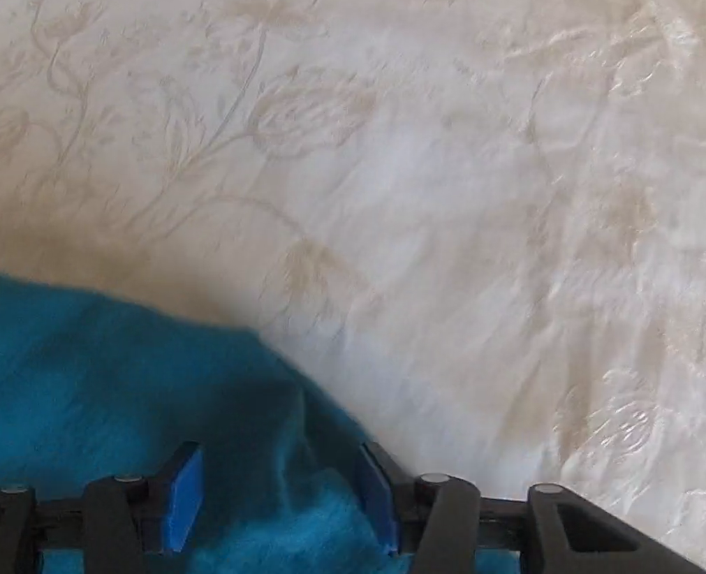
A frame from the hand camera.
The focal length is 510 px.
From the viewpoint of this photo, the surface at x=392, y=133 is 8.9 inches away.
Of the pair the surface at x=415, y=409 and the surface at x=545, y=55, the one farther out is the surface at x=545, y=55.
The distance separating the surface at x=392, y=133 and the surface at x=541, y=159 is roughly 2.7 inches.
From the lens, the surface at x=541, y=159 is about 8.8 inches away.
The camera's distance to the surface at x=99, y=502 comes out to 3.1 inches.
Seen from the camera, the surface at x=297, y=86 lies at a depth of 9.3 inches.
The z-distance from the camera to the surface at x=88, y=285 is 7.8 inches.
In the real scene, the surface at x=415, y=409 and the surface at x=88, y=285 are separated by 5.5 inches, point to point.
